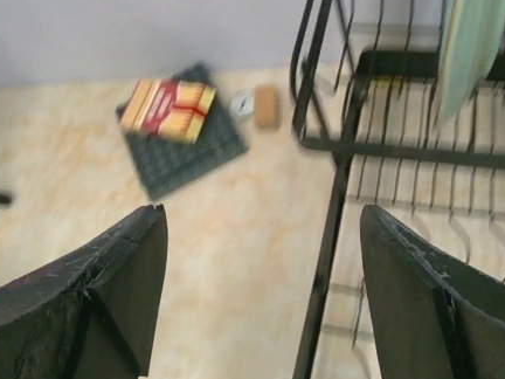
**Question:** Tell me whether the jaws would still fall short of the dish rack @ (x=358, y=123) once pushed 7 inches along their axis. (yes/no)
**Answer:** yes

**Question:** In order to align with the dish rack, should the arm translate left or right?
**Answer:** right

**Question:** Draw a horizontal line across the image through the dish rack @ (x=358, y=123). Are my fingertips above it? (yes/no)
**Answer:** no

